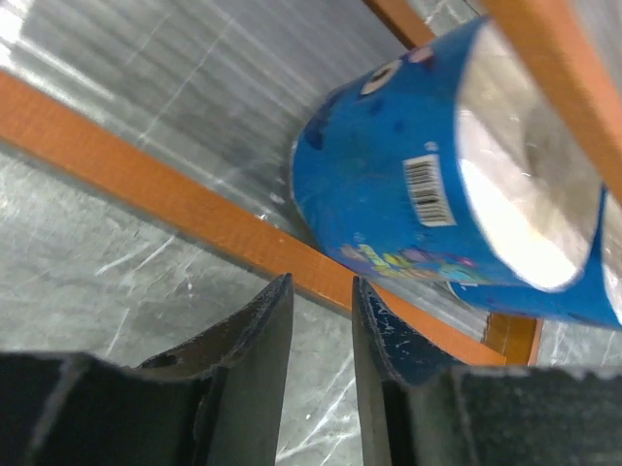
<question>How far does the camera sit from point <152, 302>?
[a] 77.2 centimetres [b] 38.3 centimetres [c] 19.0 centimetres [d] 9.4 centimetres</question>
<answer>c</answer>
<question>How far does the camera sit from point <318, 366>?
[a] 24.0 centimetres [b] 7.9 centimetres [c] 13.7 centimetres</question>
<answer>a</answer>
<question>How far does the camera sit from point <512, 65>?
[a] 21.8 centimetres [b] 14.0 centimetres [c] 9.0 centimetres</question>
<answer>b</answer>
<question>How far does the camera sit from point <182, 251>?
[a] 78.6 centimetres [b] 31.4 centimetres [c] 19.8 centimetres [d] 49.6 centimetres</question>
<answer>c</answer>
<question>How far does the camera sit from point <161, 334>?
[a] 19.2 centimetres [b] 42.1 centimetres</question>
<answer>a</answer>
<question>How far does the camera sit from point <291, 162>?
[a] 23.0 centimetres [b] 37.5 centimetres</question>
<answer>a</answer>
